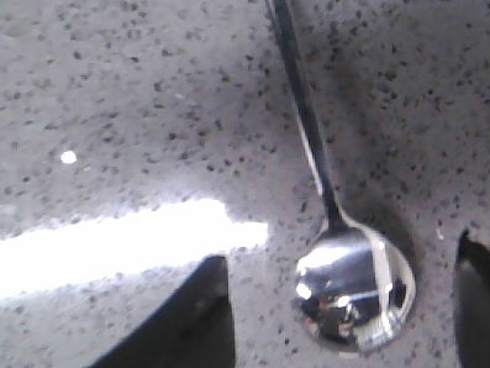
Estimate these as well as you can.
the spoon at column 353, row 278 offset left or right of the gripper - Right by 3 mm
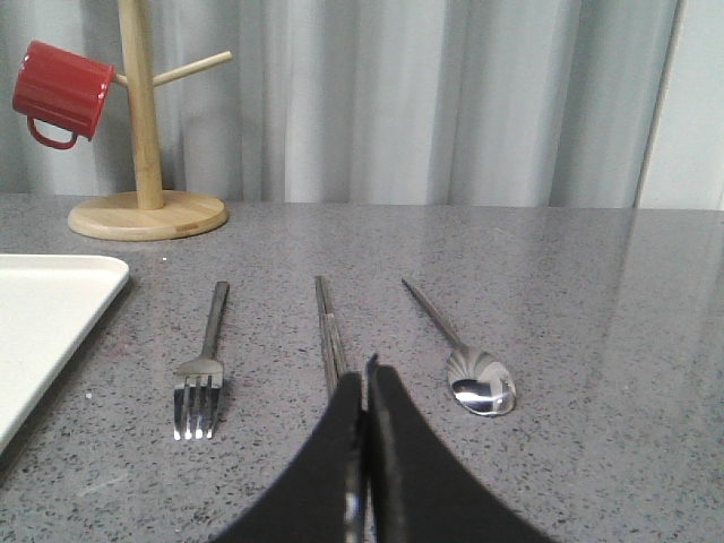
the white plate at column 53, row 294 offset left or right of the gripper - Left by 221 mm
